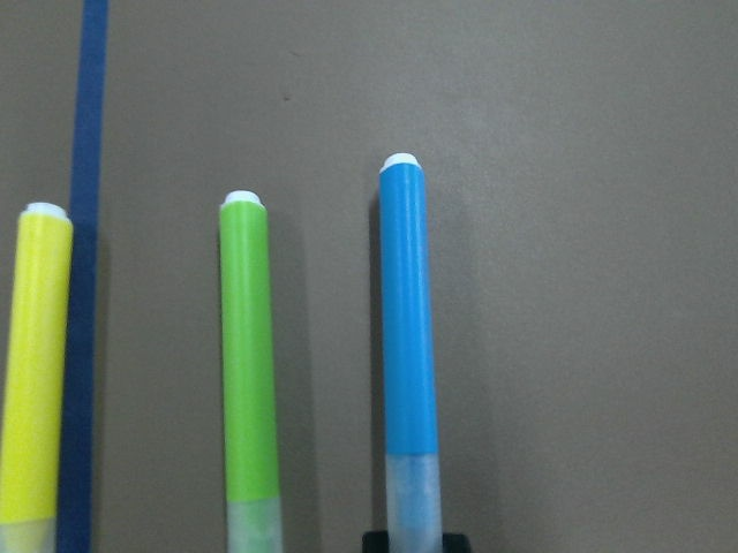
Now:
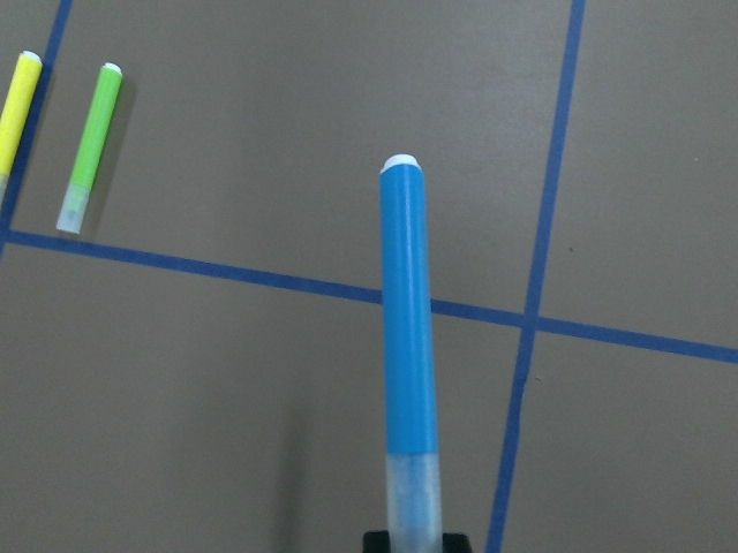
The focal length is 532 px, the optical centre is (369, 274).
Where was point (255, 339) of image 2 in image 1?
out of view
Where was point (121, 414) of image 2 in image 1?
out of view
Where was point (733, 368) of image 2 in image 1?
out of view
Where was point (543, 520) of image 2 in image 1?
out of view
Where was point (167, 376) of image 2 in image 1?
out of view
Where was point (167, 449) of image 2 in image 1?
out of view
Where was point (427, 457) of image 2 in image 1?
moved
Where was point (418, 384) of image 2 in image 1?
moved
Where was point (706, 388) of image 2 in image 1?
out of view
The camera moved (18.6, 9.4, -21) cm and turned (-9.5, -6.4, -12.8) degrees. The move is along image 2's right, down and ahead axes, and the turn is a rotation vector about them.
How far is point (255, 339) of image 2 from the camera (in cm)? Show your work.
Same point in image 1: out of view, so can't triangulate
Depth by eye ~ 37.9 cm
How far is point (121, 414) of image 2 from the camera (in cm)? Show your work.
Same point in image 1: out of view, so can't triangulate
Depth by eye ~ 37.2 cm
